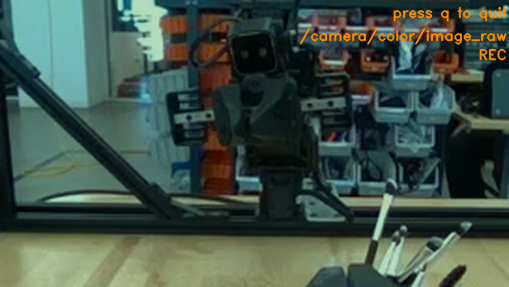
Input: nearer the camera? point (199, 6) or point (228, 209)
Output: Point (228, 209)
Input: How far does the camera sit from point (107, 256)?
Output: 0.684m
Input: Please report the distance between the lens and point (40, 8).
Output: 5.007m
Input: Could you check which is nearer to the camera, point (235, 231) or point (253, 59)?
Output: Point (253, 59)
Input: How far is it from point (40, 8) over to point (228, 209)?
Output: 4.670m
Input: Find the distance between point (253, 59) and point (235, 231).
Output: 0.240m
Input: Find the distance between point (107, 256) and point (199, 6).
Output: 1.912m
